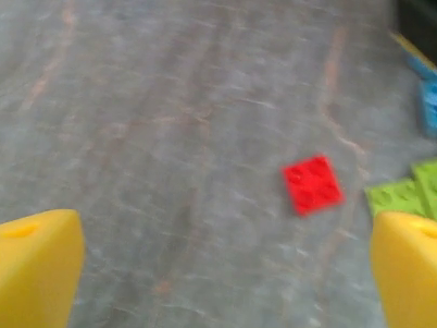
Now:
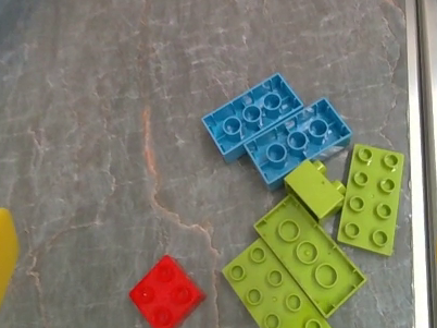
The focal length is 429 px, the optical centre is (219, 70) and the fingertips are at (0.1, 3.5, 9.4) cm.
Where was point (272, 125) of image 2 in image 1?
out of view
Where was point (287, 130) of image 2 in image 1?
out of view
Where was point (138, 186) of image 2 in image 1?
[314, 91]
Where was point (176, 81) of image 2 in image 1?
[379, 14]
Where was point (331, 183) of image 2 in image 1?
out of view
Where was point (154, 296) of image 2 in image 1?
[303, 181]
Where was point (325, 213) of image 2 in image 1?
out of view
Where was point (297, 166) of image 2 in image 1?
out of view
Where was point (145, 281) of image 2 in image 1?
[300, 167]
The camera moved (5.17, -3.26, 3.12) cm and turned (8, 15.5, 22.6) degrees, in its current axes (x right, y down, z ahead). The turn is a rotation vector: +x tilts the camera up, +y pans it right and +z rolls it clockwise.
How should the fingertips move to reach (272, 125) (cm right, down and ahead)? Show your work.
Match in image 1: out of view, so can't triangulate
Estimated depth ≈ 28.1 cm
Right of the camera = (x − centre x) × depth ÷ focal length = (272 − 219) × 28.1 ÷ 429 = 3.5 cm
Down from the camera = (y − centre y) × depth ÷ focal length = (125 − 70) × 28.1 ÷ 429 = 3.6 cm
From the fingertips = (right, down, depth) − fingertips = (3.5, 3.6, 28.1) − (0.1, 3.5, 9.4) = (3.4, 0.1, 18.7) cm
If I closed now, would that point be between the fingertips? no
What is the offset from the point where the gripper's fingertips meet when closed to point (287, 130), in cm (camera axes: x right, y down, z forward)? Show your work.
Match in image 1: out of view, so can't triangulate
Estimated depth ≈ 28.2 cm
Right of the camera = (x − centre x) × depth ÷ focal length = (287 − 219) × 28.2 ÷ 429 = 4.5 cm
Down from the camera = (y − centre y) × depth ÷ focal length = (130 − 70) × 28.2 ÷ 429 = 3.9 cm
From the fingertips = (right, down, depth) − fingertips = (4.5, 3.9, 28.2) − (0.1, 3.5, 9.4) = (4.4, 0.4, 18.8) cm
If I closed now, would that point be between the fingertips? no
